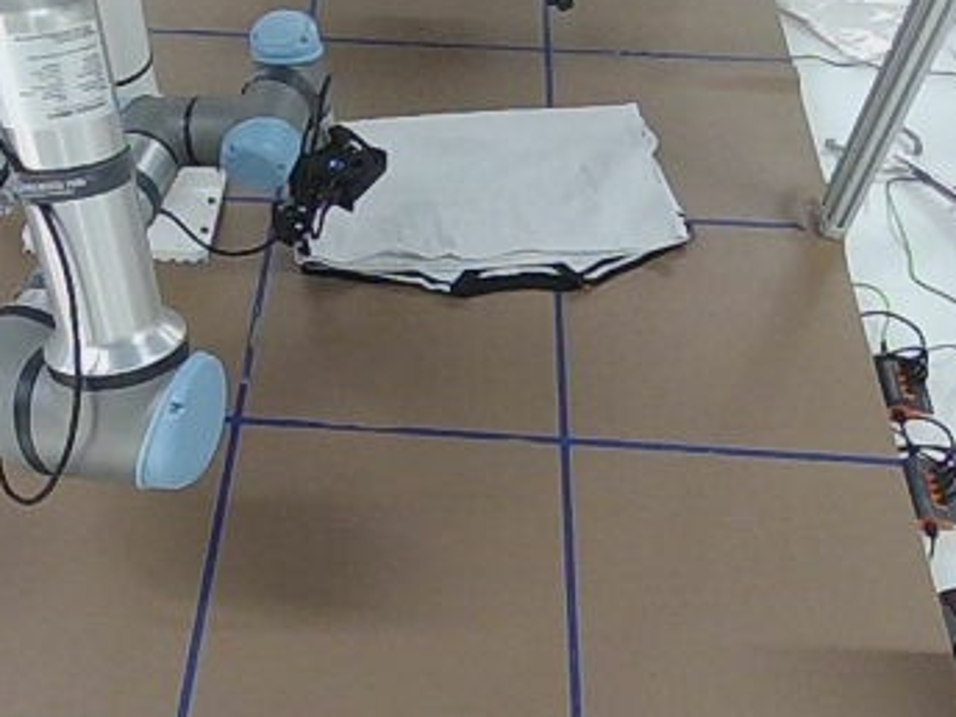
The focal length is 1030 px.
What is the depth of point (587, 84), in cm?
164.9
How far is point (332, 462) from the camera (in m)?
1.222
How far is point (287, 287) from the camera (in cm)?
138.5
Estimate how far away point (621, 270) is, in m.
1.401
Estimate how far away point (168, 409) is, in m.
0.809
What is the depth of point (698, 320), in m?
1.352
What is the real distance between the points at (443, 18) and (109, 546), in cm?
113.2
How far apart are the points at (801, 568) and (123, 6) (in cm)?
101.3
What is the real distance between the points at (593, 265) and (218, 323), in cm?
51.5
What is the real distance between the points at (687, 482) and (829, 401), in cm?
23.0
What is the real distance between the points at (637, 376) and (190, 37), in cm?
97.2
